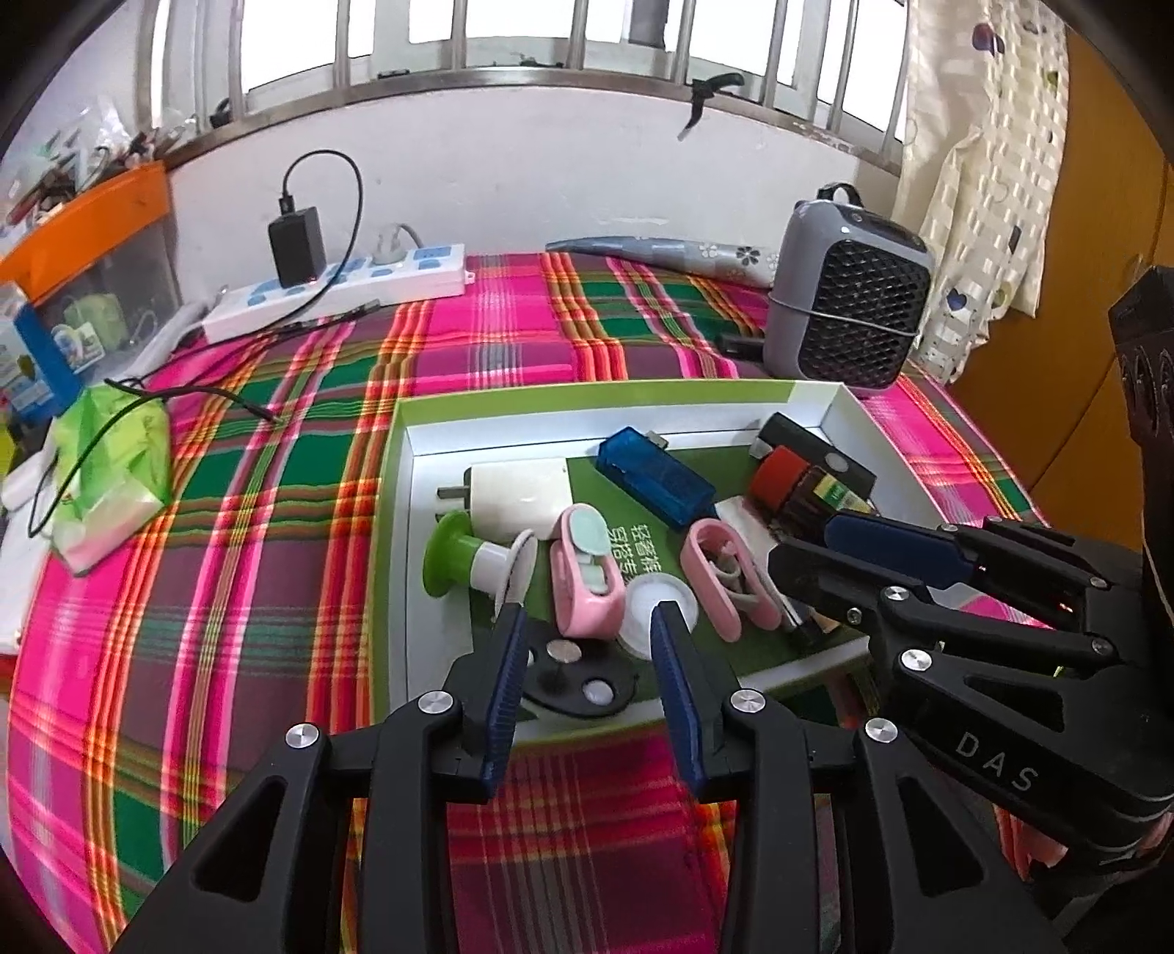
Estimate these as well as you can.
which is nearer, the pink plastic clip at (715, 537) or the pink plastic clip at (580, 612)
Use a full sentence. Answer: Of the pink plastic clip at (715, 537) and the pink plastic clip at (580, 612), the camera is closer to the pink plastic clip at (580, 612).
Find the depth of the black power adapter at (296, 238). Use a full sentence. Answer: In camera coordinates, the black power adapter at (296, 238) has a depth of 27.2 centimeters.
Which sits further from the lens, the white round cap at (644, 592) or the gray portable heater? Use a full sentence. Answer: In terms of distance to the camera, between the gray portable heater and the white round cap at (644, 592) the larger belongs to the gray portable heater.
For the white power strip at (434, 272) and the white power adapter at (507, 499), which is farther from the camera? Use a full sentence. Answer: From the camera's viewpoint, the farther of the white power strip at (434, 272) and the white power adapter at (507, 499) is the white power strip.
